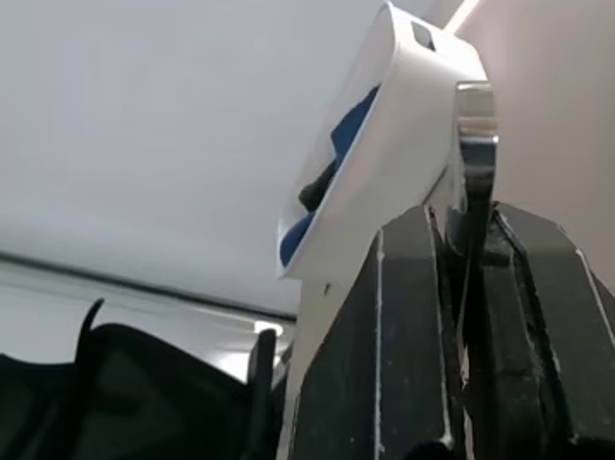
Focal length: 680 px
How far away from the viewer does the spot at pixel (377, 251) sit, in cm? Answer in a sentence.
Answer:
From the lens, the spot at pixel (377, 251) is about 7.9cm away.
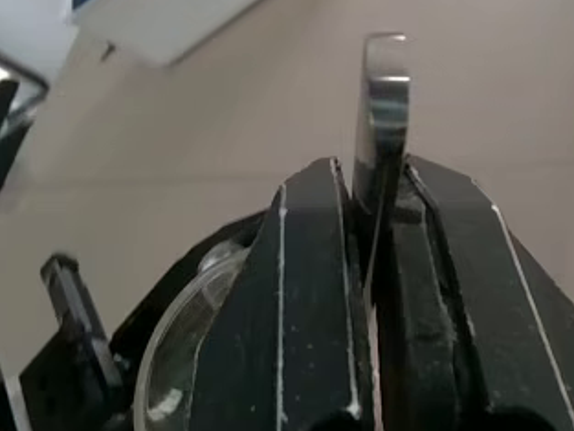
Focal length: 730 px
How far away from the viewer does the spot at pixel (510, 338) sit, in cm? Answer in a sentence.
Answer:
From the lens, the spot at pixel (510, 338) is about 6.2cm away.
